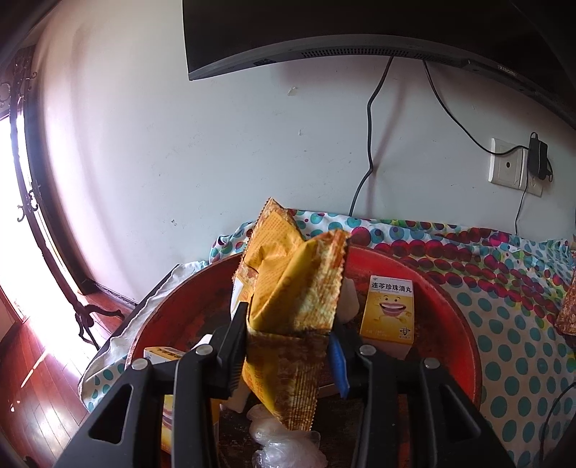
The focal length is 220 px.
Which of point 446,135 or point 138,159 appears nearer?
point 446,135

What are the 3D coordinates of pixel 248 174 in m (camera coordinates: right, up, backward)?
(-0.073, 0.150, -0.422)

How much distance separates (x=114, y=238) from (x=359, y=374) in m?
1.025

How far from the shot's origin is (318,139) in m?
0.346

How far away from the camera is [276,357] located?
0.090 m

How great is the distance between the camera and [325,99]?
303mm

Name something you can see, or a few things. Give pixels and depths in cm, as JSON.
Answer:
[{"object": "red bowl", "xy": [446, 306], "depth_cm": 17.2}]

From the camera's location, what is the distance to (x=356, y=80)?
26.7 cm

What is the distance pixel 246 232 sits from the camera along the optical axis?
404 mm

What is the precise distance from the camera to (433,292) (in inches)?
7.61

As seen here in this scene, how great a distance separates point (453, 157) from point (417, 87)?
134 millimetres

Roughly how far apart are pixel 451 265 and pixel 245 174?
410 millimetres

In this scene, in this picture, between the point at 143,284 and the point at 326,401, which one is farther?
the point at 143,284

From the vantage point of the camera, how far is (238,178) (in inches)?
17.08

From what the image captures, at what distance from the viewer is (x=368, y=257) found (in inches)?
10.48

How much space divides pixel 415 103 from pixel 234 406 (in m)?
0.453

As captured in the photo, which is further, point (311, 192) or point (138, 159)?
point (138, 159)

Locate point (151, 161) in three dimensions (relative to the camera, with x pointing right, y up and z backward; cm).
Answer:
(-35.4, 23.3, -47.7)
